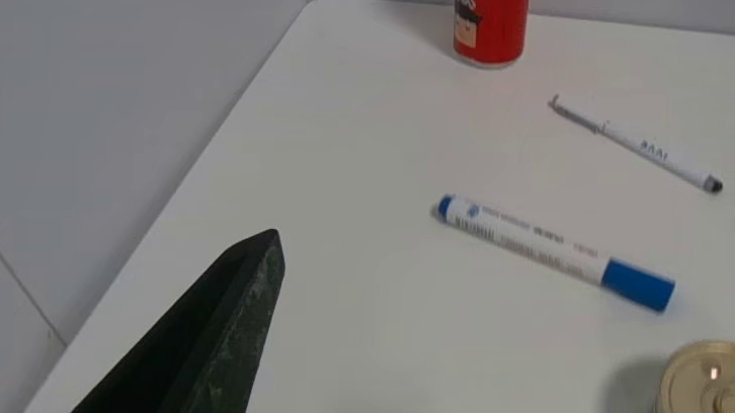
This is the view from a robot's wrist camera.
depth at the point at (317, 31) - 22.6 in
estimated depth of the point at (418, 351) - 13.0 in
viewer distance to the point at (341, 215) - 16.1 in
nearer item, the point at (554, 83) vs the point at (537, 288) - the point at (537, 288)
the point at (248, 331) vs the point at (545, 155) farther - the point at (545, 155)
